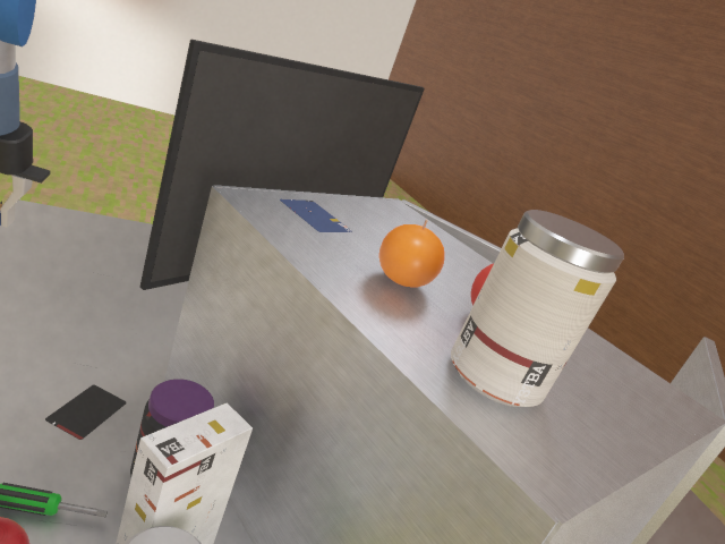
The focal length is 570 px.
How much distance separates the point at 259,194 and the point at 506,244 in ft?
1.158

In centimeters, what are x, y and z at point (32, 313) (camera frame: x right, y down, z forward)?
(-49.0, 6.1, 82.1)

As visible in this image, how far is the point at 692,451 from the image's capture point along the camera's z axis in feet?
1.766

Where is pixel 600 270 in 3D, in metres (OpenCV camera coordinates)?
(0.167, -0.001, 0.410)

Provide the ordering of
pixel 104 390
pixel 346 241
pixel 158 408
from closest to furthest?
pixel 158 408 → pixel 346 241 → pixel 104 390

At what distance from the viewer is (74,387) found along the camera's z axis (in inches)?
28.52

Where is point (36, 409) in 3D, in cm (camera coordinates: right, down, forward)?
(-39.5, 16.7, 67.1)

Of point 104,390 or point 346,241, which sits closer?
point 346,241

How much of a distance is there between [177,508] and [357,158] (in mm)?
643

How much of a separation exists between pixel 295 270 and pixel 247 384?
0.156 metres

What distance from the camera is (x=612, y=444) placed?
0.462 m

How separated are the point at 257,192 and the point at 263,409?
266 millimetres

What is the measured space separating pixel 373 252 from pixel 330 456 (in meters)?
0.237

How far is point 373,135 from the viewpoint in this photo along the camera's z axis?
0.976 meters

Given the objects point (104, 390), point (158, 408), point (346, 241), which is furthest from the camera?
point (104, 390)

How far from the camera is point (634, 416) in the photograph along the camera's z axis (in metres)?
0.518

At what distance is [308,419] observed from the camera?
0.539 m

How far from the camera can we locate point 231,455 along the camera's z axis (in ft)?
1.716

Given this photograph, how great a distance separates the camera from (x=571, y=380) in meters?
0.538

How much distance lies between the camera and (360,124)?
930 mm

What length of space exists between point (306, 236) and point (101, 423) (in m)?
0.350

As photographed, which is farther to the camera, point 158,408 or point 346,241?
point 346,241
